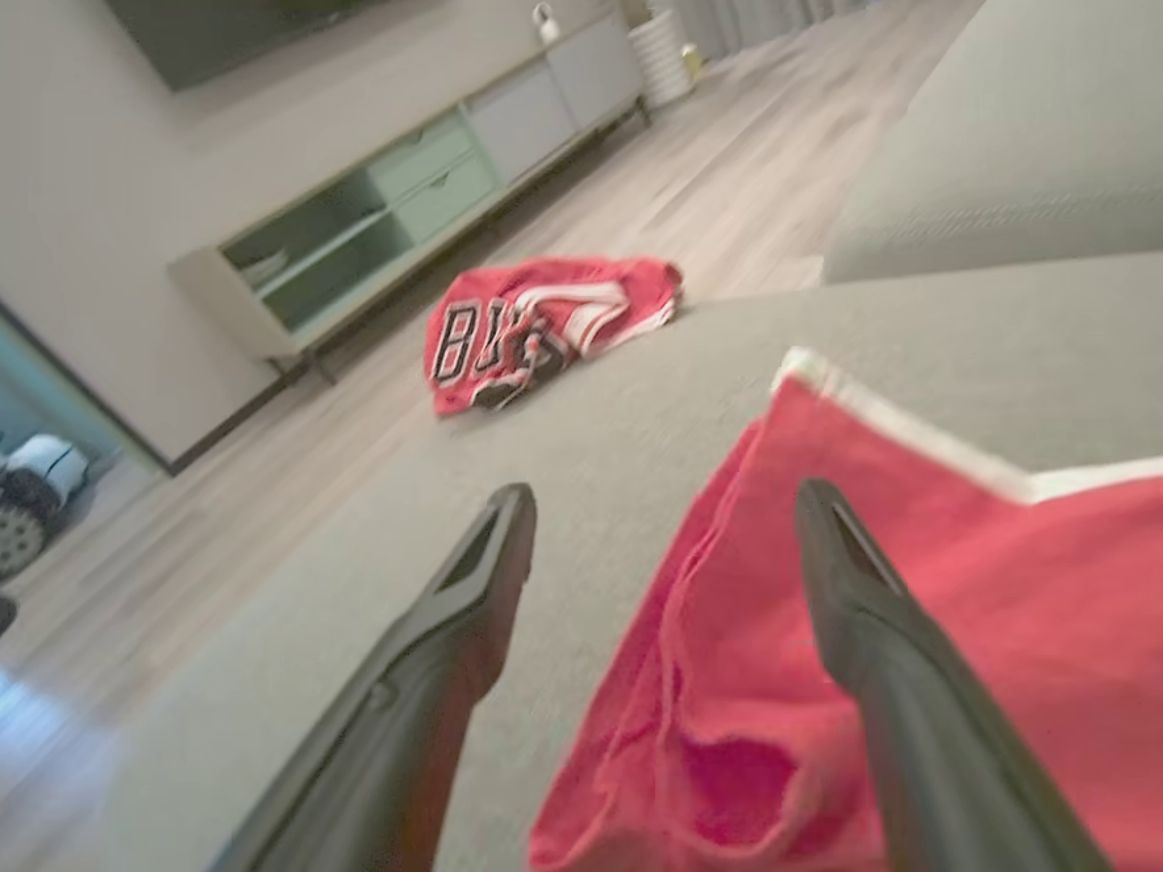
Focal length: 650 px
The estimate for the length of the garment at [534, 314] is 0.183 metres.
